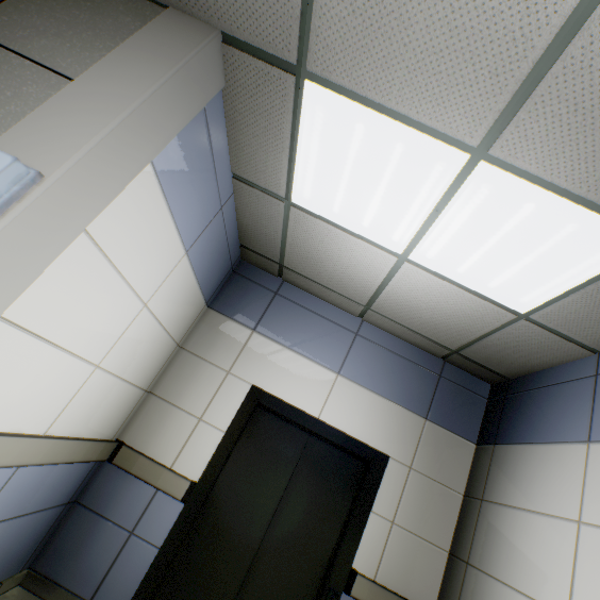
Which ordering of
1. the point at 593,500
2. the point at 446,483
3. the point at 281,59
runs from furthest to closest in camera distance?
the point at 446,483 → the point at 593,500 → the point at 281,59

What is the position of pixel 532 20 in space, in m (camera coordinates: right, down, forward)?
(0.83, -1.00, 1.22)

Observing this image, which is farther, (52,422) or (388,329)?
(388,329)

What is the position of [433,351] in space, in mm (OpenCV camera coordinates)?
(1445, 561, 3610)

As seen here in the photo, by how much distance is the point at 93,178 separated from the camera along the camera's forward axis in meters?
1.51

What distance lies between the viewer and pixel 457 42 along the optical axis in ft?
4.50

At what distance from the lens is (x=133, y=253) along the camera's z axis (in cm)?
206

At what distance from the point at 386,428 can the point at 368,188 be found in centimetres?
233

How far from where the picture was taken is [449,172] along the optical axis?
72.7 inches

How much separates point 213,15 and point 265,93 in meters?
0.41

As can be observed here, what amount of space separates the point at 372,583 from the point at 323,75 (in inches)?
145

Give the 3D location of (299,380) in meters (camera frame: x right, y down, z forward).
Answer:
(0.00, 0.82, 3.44)

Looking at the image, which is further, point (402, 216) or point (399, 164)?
point (402, 216)

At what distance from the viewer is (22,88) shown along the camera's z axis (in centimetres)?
155

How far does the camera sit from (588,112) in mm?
1345

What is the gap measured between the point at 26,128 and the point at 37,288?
655 mm

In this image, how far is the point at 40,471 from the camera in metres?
2.21

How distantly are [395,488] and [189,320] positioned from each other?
253 cm

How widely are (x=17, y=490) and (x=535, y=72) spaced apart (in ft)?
11.2

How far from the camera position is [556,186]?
5.40 feet

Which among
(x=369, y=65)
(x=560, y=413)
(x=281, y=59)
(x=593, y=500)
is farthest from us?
(x=560, y=413)

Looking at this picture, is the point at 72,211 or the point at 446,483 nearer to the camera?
the point at 72,211

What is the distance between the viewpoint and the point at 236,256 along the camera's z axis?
12.4 feet
